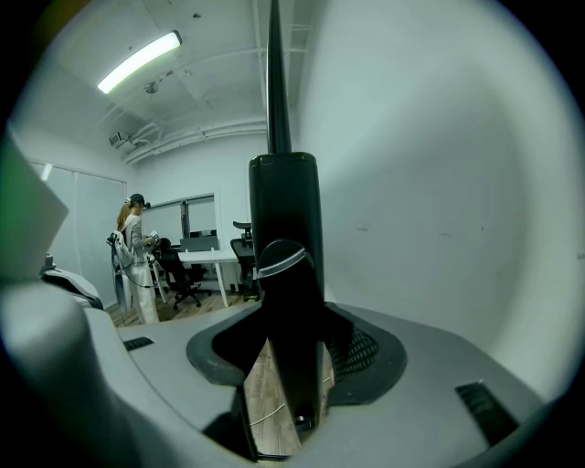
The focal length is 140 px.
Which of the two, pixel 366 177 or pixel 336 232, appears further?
pixel 336 232

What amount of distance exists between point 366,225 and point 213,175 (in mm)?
2653

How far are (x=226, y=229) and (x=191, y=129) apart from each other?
1953 millimetres

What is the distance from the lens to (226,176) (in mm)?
2245

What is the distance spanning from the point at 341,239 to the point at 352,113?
76.5cm

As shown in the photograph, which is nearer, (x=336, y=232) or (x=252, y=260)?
(x=336, y=232)

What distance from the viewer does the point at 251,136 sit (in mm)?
2206

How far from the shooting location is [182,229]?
2356 mm

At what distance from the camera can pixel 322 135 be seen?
3.466 feet

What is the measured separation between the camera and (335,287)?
1.089 metres

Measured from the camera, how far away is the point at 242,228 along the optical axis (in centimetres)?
141.3

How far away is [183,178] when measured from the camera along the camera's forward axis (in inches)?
85.98

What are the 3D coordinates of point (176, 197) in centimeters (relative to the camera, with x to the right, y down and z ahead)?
(-232.9, -71.6, 220.8)

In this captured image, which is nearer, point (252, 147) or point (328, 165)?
point (328, 165)

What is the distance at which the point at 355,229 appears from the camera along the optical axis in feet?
2.401

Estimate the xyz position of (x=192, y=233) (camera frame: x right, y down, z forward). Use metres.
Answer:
(-2.022, -0.009, 2.379)

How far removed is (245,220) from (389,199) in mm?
2226
